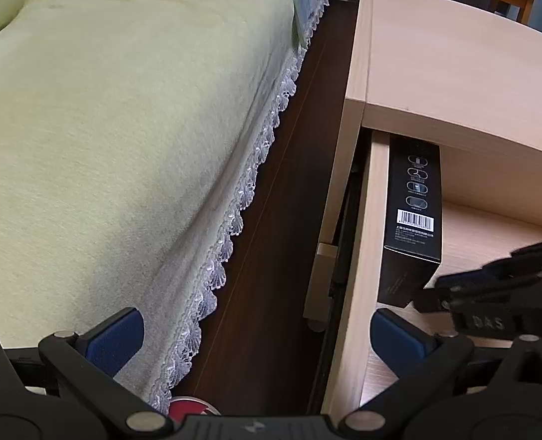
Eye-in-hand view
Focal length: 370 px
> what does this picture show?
it shows a black gripper above the gap between a pale green covered bed and an open light wood drawer that holds a black box with a barcode label.
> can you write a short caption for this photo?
a robot gripper reaches over an open drawer with a black box inside, beside a lace-trimmed bed.
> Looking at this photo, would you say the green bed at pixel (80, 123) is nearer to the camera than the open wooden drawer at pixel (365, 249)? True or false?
False
